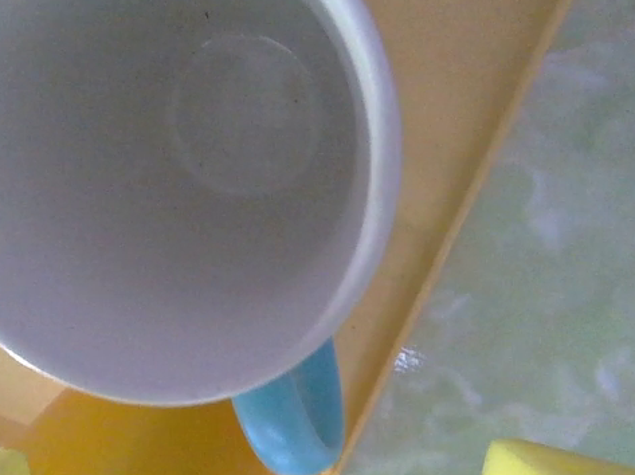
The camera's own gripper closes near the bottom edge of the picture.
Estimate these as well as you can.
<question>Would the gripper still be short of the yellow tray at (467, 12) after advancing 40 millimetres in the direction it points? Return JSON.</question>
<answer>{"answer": true}</answer>
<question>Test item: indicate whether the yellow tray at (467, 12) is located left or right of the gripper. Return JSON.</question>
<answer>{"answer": "right"}</answer>
